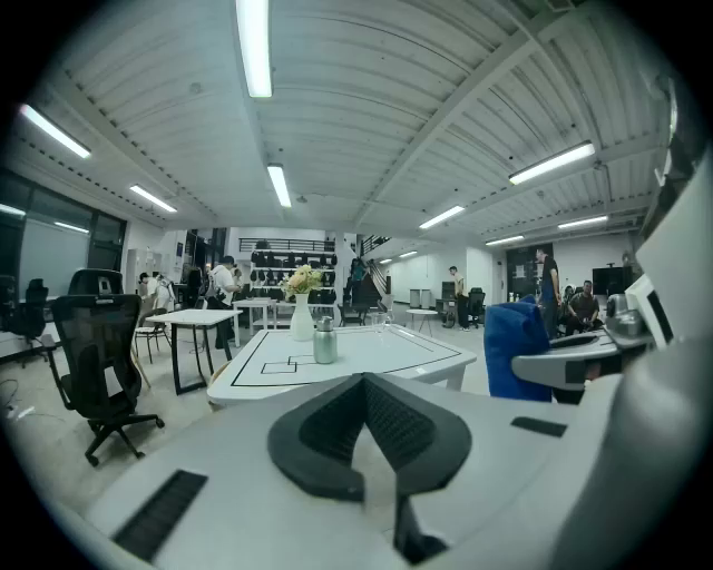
Q1. What's the z-distance of the point at (305, 195) from the camera? A rough figure will do. Reply in plain English.
A1. Around 2.9 m.

Q2. Estimate how far from the lens the point at (452, 174) is. A rough figure will do. Reply in plain English.
A2. That's 2.1 m.

Q3. Is the point at (468, 195) nearer to the camera than the point at (386, 165), or the other way round? Reply in plain English.
A3. That's the point at (386, 165).

Q4. Give me the depth of the point at (340, 245). A rough figure will do. Reply in plain English.
A4. Around 4.1 m.

